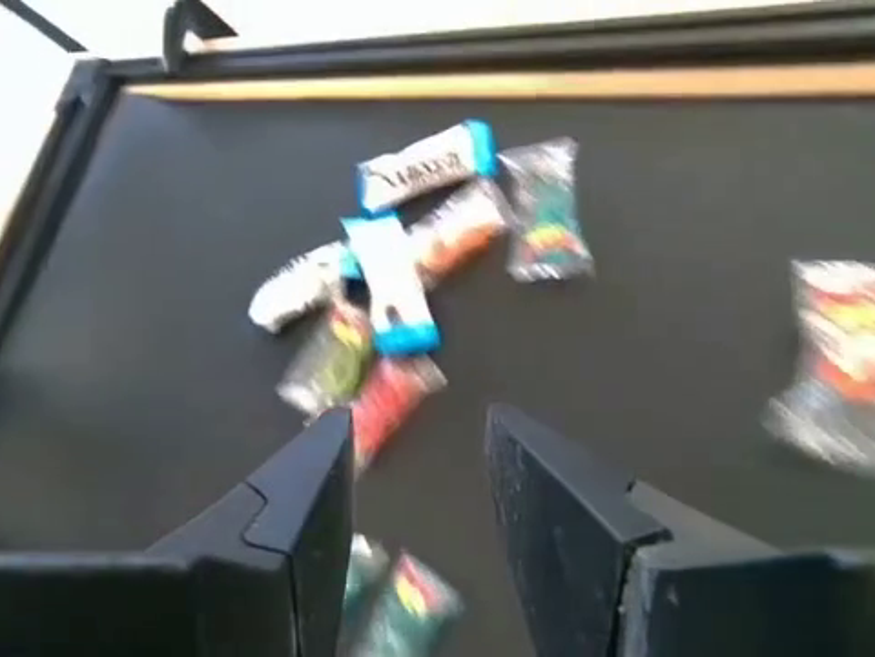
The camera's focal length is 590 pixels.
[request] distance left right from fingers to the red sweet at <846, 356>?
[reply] 171 millimetres right
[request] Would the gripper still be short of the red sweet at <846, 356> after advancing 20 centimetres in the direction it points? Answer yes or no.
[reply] no
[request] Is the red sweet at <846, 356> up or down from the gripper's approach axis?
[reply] down
